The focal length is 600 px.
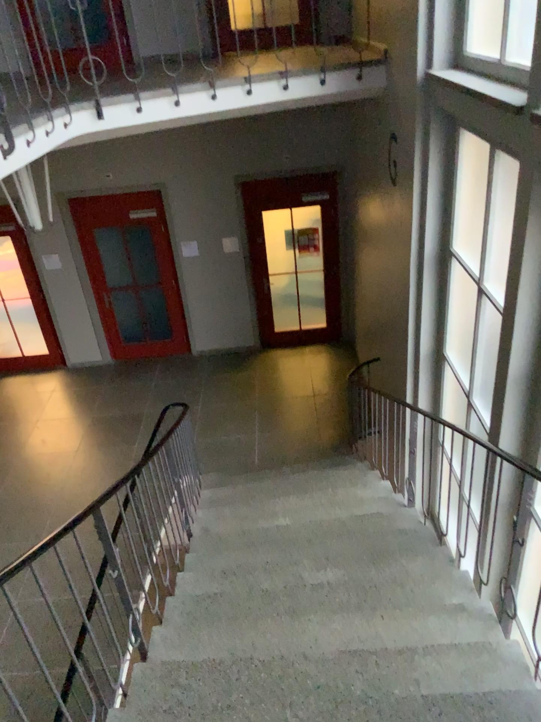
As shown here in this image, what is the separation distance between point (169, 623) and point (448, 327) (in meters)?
2.77

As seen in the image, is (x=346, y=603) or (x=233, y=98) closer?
(x=346, y=603)

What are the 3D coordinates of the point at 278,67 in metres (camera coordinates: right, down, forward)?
(0.07, -2.17, 4.54)

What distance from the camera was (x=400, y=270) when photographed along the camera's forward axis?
15.7 feet

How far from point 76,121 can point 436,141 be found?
2456 millimetres

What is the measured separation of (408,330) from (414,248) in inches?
25.8

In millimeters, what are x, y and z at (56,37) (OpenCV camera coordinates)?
(-1359, -2018, 3807)

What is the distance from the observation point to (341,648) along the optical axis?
257 centimetres

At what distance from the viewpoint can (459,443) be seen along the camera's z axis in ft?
11.0

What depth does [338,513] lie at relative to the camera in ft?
14.2

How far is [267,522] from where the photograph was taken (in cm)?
431

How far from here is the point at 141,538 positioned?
9.74ft

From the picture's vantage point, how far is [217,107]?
4.56 metres

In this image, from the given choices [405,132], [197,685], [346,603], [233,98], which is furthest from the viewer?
[233,98]

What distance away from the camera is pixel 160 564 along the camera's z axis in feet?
9.96

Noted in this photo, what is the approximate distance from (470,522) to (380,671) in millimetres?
1091

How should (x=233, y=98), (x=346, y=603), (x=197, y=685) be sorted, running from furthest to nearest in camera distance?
1. (x=233, y=98)
2. (x=346, y=603)
3. (x=197, y=685)

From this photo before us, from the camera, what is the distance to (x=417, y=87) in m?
3.88

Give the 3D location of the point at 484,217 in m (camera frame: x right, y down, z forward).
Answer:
(1.26, -0.79, 3.48)

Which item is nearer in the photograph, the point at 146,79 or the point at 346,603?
the point at 346,603

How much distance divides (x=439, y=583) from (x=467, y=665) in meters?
0.76

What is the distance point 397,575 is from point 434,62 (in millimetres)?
3038

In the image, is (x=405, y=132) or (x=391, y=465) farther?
(x=391, y=465)
